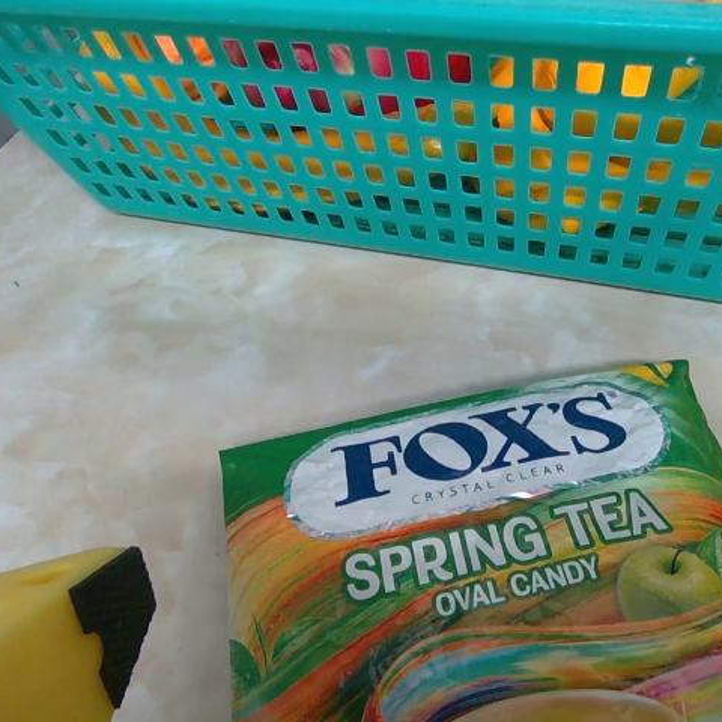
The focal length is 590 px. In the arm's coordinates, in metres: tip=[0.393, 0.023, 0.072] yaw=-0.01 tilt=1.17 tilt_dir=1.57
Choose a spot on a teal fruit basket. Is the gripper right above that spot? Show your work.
Teal fruit basket: at (655, 146)
Spot straight below the gripper: (441, 646)
Offset right in the image: about 0.055 m
Offset up in the image: about 0.106 m
Image right, in the arm's axes = (cos(yaw), sin(yaw)) = (cos(-0.01), sin(-0.01)) = (1.000, -0.010)
Image up, in the arm's axes = (-sin(yaw), cos(yaw)) = (0.010, 1.000)
Move = offset right * image right + offset up * image up = 0.055 * (1.000, -0.010) + 0.106 * (0.010, 1.000) = (0.056, 0.105) m
New position = tip + move = (0.393, 0.023) + (0.056, 0.105) = (0.449, 0.128) m
Distance to move = sqrt(0.056^2 + 0.105^2) = 0.119 m
Lined up (within 0.02 m)? 0.119 >= 0.02, so no
